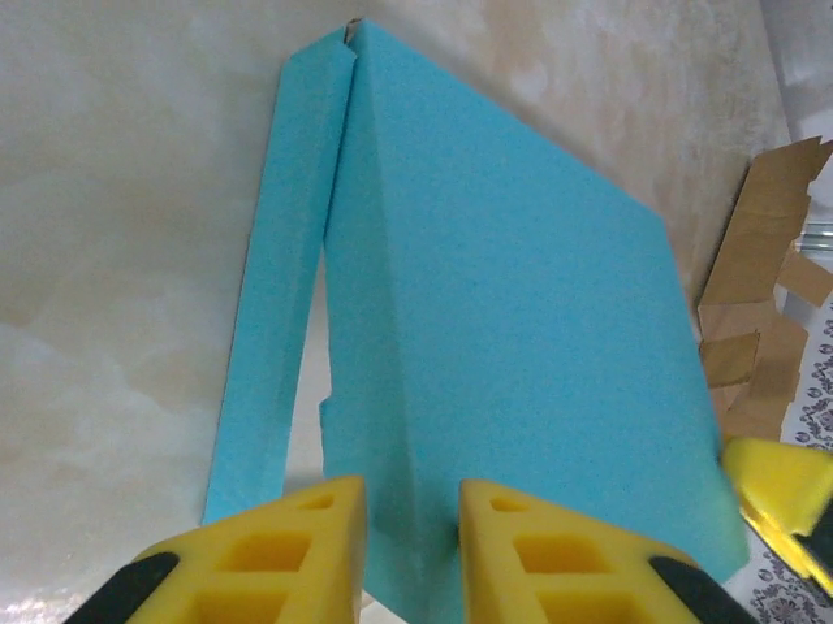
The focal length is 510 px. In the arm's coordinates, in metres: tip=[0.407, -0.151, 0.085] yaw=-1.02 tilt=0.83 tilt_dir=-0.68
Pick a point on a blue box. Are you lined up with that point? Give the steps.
Blue box: pixel (506, 300)
Spot straight below the gripper: (401, 497)
Offset right in the image ~ 0.051 m
Offset up in the image ~ 0.030 m
Image right, in the arm's axes = (cos(yaw), sin(yaw)) = (cos(-1.02), sin(-1.02)) = (0.523, -0.852)
Image up, in the arm's axes = (-sin(yaw), cos(yaw)) = (0.852, 0.523)
Move = offset right * image right + offset up * image up = 0.051 * (0.523, -0.852) + 0.030 * (0.852, 0.523) = (0.052, -0.028) m
Target = tip + move = (0.407, -0.151) + (0.052, -0.028) = (0.459, -0.179) m
Distance to move = sqrt(0.052**2 + (-0.028)**2) = 0.059 m
Lined up (within 0.02 m)? 0.059 >= 0.02, so no
